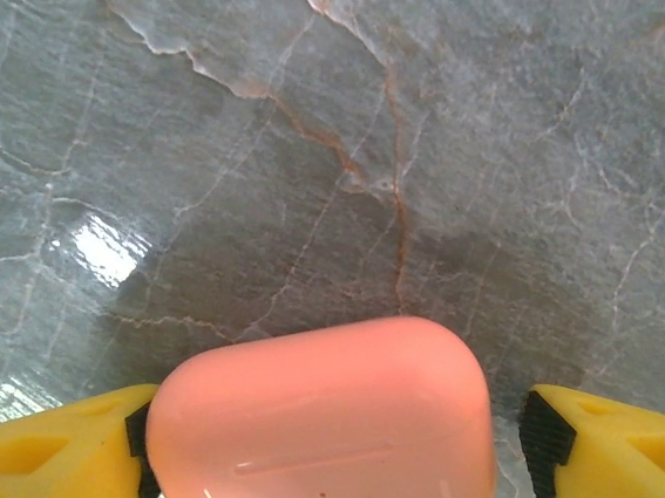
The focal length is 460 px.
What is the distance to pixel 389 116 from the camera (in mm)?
79

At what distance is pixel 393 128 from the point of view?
0.260ft

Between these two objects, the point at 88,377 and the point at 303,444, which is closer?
the point at 303,444

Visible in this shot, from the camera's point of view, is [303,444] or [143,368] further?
[143,368]

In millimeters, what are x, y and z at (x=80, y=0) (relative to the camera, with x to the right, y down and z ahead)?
(-42, -41, 75)

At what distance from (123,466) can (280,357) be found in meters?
0.032

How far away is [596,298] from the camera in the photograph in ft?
0.284

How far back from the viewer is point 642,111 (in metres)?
0.077

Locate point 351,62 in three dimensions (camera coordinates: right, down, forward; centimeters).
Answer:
(0.3, -3.2, 7.6)

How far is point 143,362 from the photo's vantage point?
9.4 centimetres

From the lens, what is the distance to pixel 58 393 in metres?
0.097

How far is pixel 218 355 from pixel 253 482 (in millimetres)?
21

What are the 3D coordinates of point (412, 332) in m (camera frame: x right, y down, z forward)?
(0.013, 0.014, 0.076)

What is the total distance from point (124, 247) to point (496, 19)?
0.078 meters

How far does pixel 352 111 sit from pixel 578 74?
0.039m

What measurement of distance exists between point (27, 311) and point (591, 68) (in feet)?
0.373

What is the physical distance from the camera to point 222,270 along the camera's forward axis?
88mm

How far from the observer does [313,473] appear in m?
0.075

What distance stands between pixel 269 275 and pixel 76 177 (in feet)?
0.129

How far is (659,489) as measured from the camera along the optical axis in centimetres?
5.6
